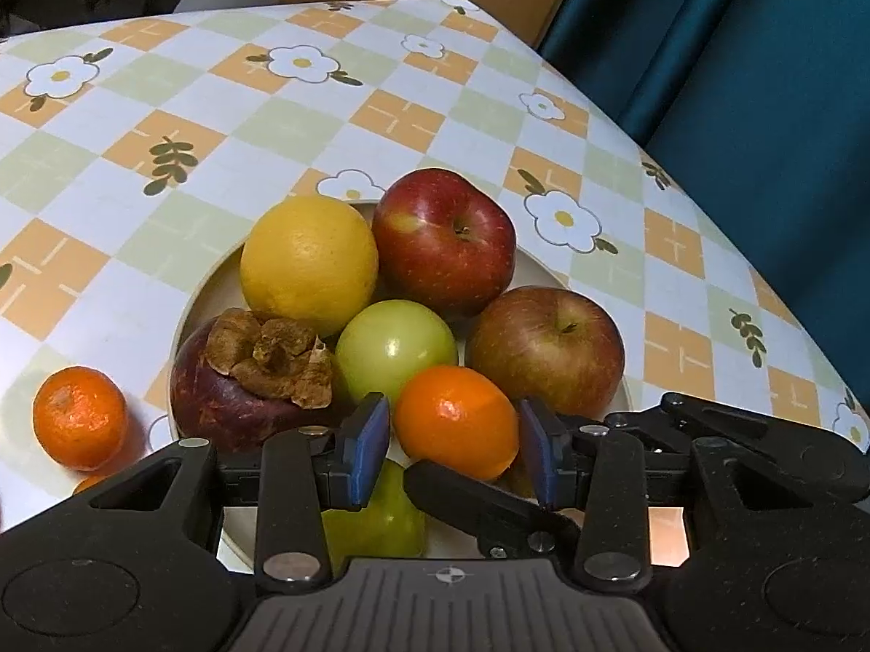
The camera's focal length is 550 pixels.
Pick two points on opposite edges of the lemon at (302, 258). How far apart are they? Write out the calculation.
Actual size ≈ 5.3 cm
Edge pixels: (247, 238), (376, 285)
Apparent size = √((376 − 247)² + (285 − 238)²) = 137 px
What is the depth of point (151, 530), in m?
0.063
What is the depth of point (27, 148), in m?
0.231
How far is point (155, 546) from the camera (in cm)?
6.0
